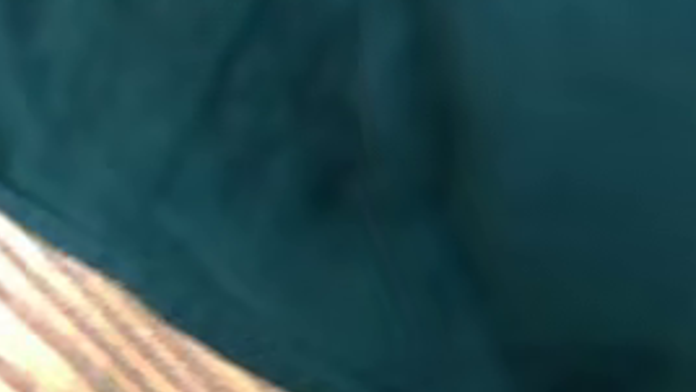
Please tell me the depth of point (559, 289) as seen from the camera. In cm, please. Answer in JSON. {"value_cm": 14.7}
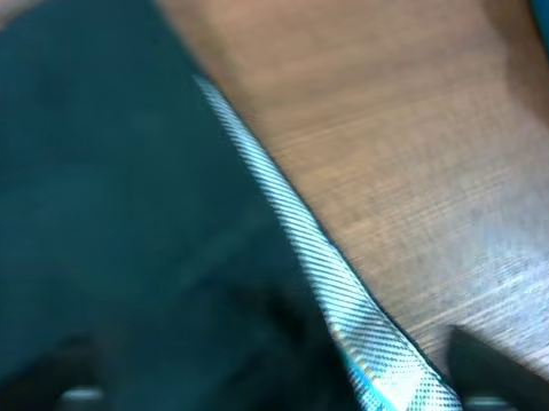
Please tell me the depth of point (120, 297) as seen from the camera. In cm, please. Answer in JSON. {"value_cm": 13.5}
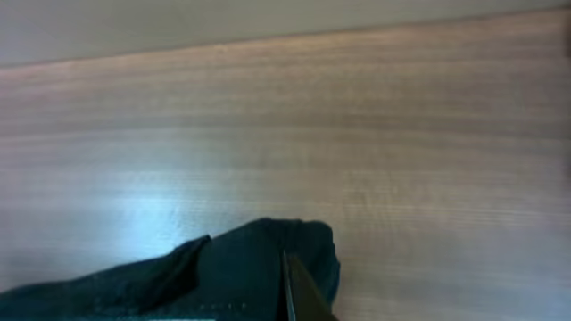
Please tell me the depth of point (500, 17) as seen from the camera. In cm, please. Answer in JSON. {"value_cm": 25.0}
